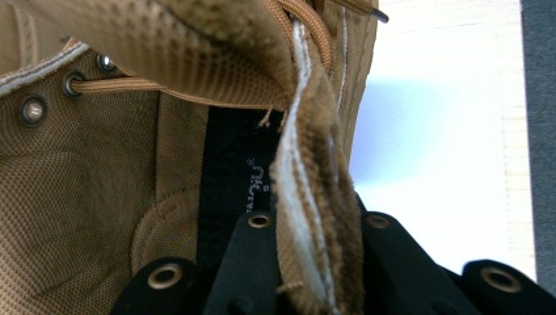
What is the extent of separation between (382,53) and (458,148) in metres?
0.152

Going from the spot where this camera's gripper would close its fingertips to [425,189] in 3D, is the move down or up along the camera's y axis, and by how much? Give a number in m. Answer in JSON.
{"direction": "down", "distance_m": 0.033}

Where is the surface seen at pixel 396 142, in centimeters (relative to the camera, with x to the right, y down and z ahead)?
(15.0, -1.9, 35.9)

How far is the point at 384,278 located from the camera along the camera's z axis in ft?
0.186

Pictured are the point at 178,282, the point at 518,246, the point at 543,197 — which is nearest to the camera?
the point at 178,282

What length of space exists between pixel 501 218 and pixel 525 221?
0.029 meters

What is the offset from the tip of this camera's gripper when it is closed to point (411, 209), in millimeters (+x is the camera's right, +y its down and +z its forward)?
(156, 58, 238)

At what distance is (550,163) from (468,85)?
74.4cm

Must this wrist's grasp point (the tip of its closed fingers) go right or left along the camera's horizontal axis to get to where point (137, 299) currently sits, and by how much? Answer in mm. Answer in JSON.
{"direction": "left", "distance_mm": 36}

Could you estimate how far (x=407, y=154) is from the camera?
35.5 centimetres

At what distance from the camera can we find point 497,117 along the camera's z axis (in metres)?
0.335

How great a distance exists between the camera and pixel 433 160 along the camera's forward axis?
0.348m

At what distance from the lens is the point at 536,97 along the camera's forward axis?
835 mm

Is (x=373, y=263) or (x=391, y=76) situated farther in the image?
(x=391, y=76)

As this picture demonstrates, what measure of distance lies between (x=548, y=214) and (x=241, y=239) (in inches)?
43.45

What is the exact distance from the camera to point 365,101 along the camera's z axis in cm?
37.1

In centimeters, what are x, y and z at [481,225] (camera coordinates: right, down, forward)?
(24.1, 8.0, 33.3)

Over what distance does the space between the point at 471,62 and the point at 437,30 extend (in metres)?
0.057

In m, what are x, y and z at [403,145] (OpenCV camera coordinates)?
(0.158, -0.015, 0.357)

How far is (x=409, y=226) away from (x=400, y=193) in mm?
41

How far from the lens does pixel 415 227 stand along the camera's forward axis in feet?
1.145

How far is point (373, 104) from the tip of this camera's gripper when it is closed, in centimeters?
29.0

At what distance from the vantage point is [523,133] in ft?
1.103

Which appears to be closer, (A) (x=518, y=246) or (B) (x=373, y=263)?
(B) (x=373, y=263)

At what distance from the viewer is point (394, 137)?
1.181 feet

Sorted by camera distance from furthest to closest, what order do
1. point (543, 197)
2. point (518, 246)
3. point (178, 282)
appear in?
point (543, 197) > point (518, 246) > point (178, 282)
